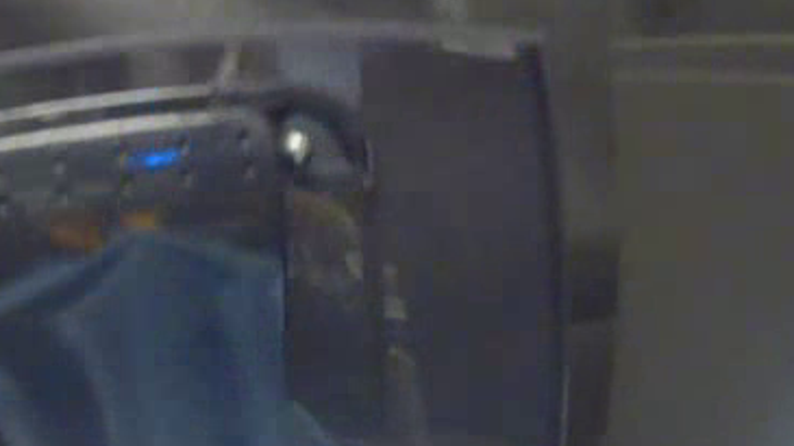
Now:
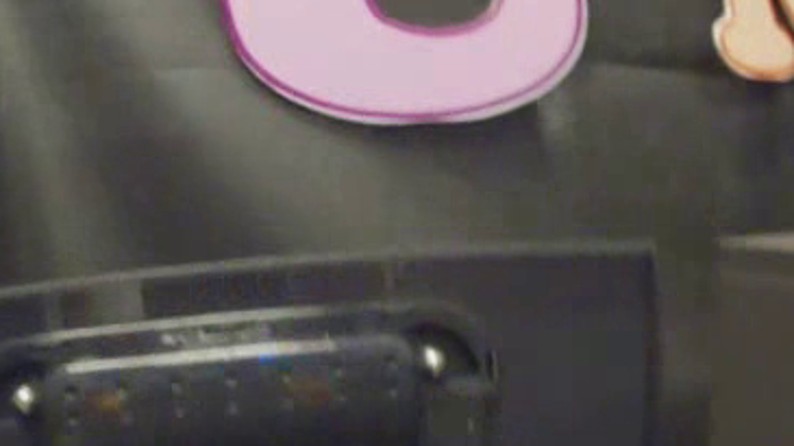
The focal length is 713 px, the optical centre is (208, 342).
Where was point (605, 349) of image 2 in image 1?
[496, 146]
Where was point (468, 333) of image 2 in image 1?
[337, 115]
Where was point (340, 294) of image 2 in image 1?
[185, 77]
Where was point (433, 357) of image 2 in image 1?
[296, 142]
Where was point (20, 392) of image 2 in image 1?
out of view
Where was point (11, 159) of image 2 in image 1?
out of view
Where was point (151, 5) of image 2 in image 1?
out of view
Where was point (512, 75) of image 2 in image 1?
out of view
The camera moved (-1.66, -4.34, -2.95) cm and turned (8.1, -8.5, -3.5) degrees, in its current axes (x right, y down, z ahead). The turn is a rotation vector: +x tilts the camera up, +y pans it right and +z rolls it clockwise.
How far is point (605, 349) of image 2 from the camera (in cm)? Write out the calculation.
Match in image 1: (496, 146)
Lens distortion: too large to triangulate
Depth ≈ 24.9 cm
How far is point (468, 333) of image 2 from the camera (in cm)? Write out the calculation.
Match in image 1: (337, 115)
Lens distortion: too large to triangulate
Depth ≈ 24.4 cm
